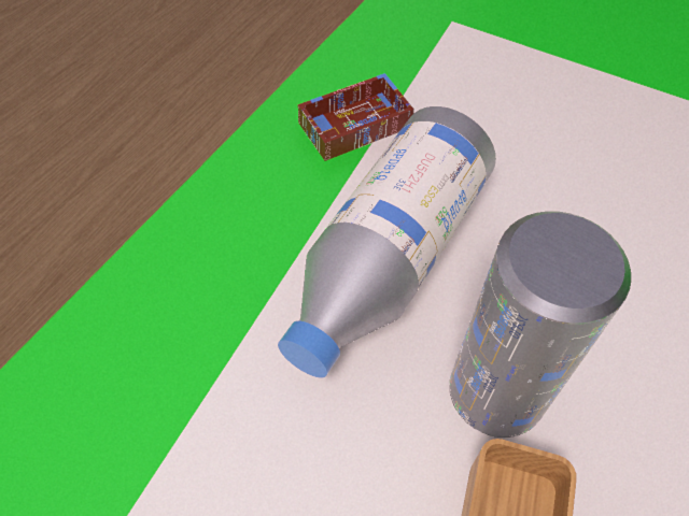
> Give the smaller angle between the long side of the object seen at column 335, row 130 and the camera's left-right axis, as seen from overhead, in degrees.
29°
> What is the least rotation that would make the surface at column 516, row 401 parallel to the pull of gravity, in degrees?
0°
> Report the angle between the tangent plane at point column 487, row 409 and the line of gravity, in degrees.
0°
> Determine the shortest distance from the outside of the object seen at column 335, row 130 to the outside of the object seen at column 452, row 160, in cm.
2.4 cm
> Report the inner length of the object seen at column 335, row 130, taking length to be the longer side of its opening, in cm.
6.3 cm
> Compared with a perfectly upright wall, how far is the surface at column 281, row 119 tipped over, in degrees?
90°
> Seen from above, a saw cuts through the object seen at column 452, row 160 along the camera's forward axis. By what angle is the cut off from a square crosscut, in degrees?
59°
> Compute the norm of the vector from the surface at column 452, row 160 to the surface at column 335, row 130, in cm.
11.5 cm
